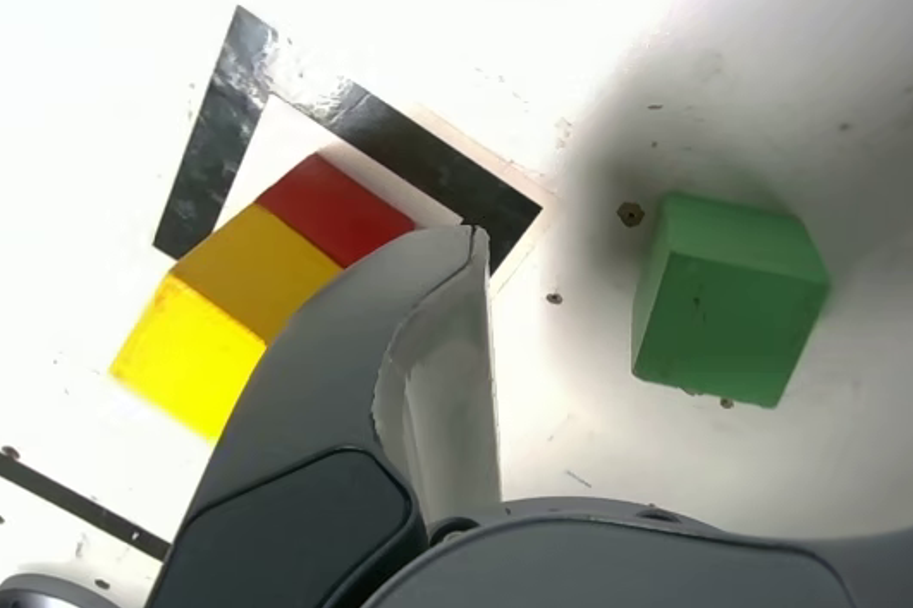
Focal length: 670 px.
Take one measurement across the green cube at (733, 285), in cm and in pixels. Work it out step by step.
Physical span ≈ 5.5 cm
Edge pixels: (707, 394), (752, 207)
Span in pixels = √((752 − 707)² + (394 − 207)²) = 192 px
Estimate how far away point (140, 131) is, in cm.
22.0
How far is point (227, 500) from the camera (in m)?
0.071
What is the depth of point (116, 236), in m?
0.245
